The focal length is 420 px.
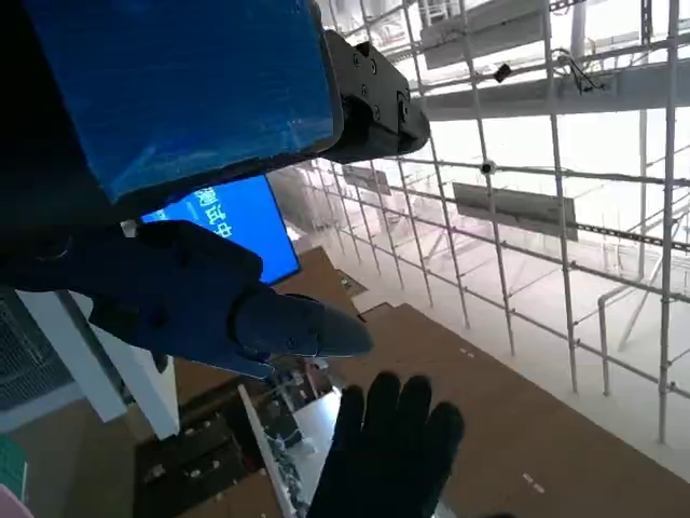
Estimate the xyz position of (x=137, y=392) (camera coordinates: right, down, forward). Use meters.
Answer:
(-0.494, 0.312, 1.005)

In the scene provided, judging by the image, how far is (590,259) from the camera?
288.6cm

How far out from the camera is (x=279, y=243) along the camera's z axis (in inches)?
51.11

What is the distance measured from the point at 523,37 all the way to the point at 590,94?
0.543 metres

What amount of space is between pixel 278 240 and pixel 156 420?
58.7cm

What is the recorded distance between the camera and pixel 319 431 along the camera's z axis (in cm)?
289.8

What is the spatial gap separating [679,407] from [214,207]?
106.29 inches

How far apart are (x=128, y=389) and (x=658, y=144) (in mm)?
2671

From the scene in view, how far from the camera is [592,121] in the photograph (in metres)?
2.509

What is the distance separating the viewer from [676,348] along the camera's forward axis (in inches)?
95.16

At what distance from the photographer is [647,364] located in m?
2.521

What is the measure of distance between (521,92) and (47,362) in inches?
103.77

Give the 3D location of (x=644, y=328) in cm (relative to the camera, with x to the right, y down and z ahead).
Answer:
(187.7, 41.7, 261.3)

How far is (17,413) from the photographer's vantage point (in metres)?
1.237

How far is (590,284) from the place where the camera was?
2924mm

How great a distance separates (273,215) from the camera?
49.45 inches

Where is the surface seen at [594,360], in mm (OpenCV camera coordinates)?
(1651, 652, 2757)
